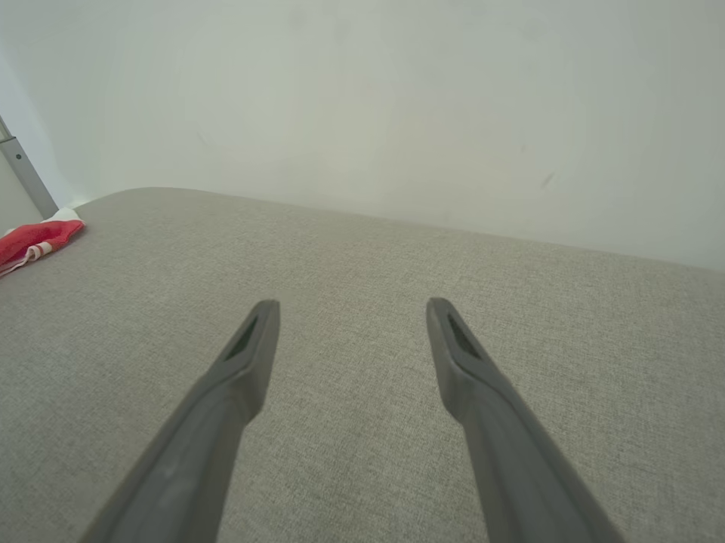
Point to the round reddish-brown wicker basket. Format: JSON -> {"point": null}
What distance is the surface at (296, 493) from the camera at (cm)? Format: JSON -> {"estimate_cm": 15.6}
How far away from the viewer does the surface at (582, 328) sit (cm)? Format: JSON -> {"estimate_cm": 21.7}
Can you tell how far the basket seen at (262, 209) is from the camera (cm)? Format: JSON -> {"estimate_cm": null}
